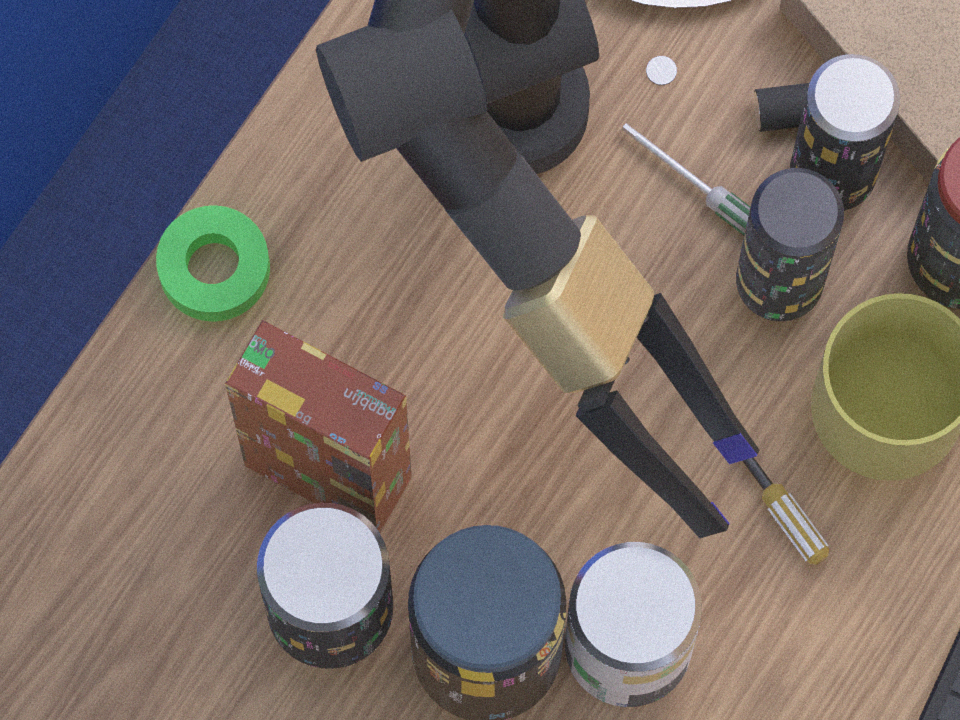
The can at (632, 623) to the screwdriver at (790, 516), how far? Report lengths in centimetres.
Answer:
16 centimeters
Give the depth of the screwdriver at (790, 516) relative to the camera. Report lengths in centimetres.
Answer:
217 centimeters
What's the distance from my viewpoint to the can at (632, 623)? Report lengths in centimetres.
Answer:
205 centimeters
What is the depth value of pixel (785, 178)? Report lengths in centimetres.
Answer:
210 centimeters
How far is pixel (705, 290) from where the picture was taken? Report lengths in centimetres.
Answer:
222 centimeters
